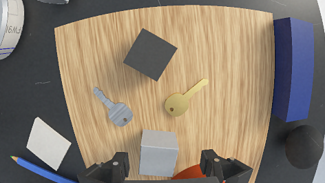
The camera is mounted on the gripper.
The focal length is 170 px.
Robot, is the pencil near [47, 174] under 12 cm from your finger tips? No.
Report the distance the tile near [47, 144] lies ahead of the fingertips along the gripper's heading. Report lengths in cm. 1.8 cm.
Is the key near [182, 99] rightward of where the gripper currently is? Yes.
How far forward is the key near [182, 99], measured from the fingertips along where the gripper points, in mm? 18 mm.
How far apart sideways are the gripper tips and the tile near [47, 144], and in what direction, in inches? Left by 5.5 in.
